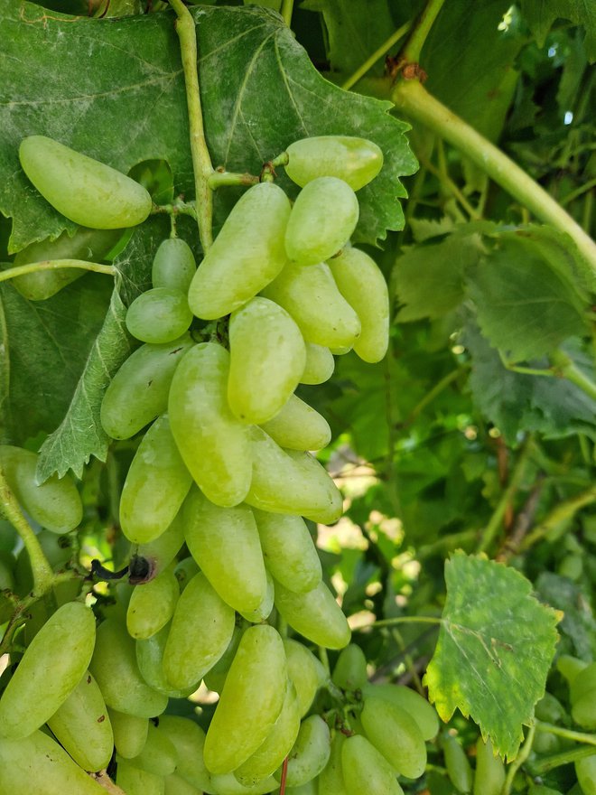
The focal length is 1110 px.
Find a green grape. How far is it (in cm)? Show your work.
Position in the image: (210, 425)
Edge pixels: (194, 346), (227, 505)
Apparent size = √((227 - 194)² + (505 - 346)²) = 162 px
Actual size ≈ 3.7 cm
Distance from the camera = focal length × actual size / apparent size = 1110 × 3.7 / 162 = 25.4 cm
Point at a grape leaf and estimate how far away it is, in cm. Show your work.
Position in the image: (491, 650)
Edge pixels: (482, 556), (500, 754)
Apparent size = √((500 - 482)² + (754 - 556)²) = 199 px
Actual size ≈ 6.0 cm
Distance from the camera = focal length × actual size / apparent size = 1110 × 6.0 / 199 = 33.5 cm
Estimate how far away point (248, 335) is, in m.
0.255
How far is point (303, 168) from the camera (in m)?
0.284
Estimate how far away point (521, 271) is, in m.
0.391
